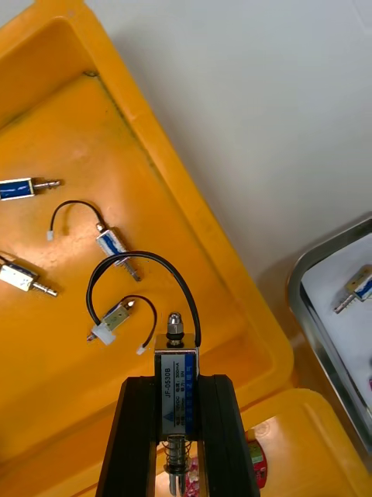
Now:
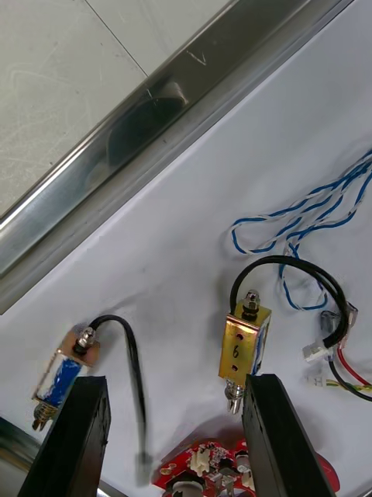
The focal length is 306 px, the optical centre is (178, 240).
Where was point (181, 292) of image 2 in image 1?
out of view
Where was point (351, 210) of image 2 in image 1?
out of view
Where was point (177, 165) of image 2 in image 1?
out of view
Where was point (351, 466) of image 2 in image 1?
out of view
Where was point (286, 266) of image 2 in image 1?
out of view
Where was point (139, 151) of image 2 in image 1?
out of view
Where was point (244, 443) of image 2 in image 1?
out of view
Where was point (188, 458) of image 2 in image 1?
out of view
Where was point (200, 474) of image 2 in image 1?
out of view
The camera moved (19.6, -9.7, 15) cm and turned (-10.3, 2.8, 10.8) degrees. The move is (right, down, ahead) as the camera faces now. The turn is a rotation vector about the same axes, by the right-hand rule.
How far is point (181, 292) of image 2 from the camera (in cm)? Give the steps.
Same point in image 1: out of view, so can't triangulate
Depth by eye: about 12.6 cm
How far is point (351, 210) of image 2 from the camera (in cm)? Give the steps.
Same point in image 1: out of view, so can't triangulate
Depth by eye: about 12.0 cm
